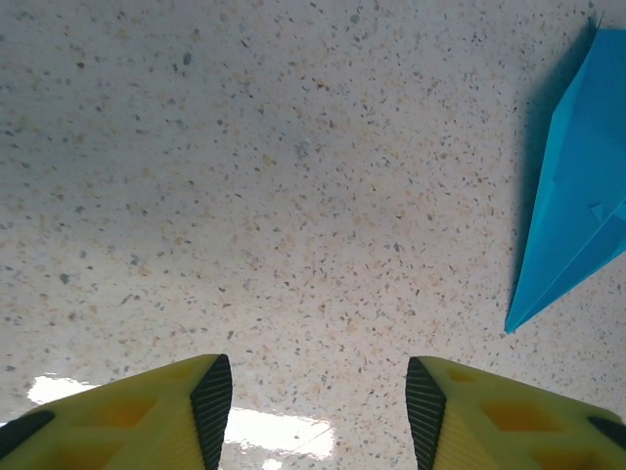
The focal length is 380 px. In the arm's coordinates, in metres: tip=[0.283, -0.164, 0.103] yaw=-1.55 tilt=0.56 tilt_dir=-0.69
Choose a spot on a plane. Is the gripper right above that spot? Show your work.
Plane: pixel (576, 176)
Going straight down, the gripper lands at: (244, 296)
Offset right in the picture: about 0.190 m
Offset up in the picture: about 0.061 m
Picture right, in the arm's axes = (cos(yaw), sin(yaw)) = (cos(-1.55), sin(-1.55)) = (0.021, -1.000)
Picture up, in the arm's axes = (-sin(yaw), cos(yaw)) = (1.000, 0.021)
Move = offset right * picture right + offset up * picture up = 0.190 * (0.021, -1.000) + 0.061 * (1.000, 0.021) = (0.065, -0.189) m
New position = tip + move = (0.283, -0.164) + (0.065, -0.189) = (0.348, -0.353) m
Distance to move = sqrt(0.065^2 + (-0.189)^2) = 0.200 m
Lined up (within 0.02 m)? 0.200 >= 0.02, so no
